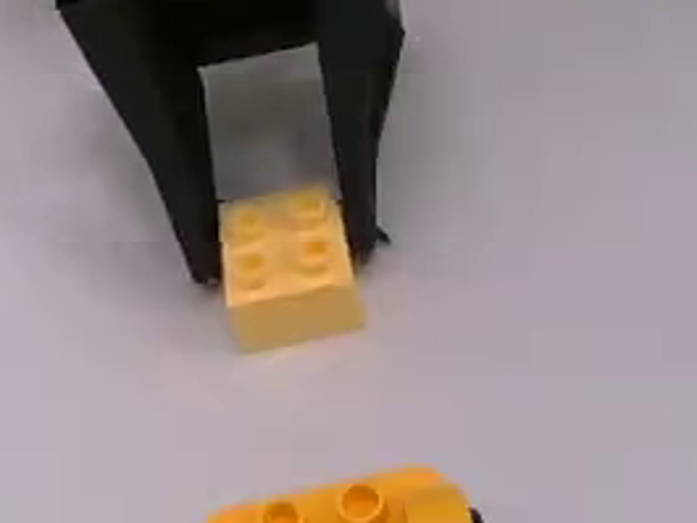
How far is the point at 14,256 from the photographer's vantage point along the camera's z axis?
0.998 ft

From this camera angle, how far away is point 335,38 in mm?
255

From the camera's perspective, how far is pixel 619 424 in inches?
9.39

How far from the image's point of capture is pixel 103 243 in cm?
30.2

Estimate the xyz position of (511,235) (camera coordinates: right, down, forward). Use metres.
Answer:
(0.044, -0.008, 0.282)

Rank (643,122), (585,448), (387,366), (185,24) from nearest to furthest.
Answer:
(585,448)
(387,366)
(185,24)
(643,122)

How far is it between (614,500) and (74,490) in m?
0.124

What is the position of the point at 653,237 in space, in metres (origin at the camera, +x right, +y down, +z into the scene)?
(0.080, -0.007, 0.274)

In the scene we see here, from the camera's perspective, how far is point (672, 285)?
26.3 centimetres

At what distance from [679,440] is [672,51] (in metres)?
0.142

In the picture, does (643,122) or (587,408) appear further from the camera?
(643,122)

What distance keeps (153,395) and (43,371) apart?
0.110 feet

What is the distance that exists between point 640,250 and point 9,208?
0.620ft

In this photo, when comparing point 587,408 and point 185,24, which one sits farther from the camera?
point 185,24

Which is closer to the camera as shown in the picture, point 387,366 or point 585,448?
point 585,448

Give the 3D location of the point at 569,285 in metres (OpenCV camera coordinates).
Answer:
(0.056, 0.006, 0.267)

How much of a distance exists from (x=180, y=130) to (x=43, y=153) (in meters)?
0.092

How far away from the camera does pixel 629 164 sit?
0.293 m

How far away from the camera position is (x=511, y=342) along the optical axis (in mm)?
257

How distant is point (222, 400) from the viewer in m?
0.259

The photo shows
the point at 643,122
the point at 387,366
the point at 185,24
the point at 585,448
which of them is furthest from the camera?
the point at 643,122

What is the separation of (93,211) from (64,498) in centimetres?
9.8

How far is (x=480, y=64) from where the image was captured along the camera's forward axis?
0.333 metres
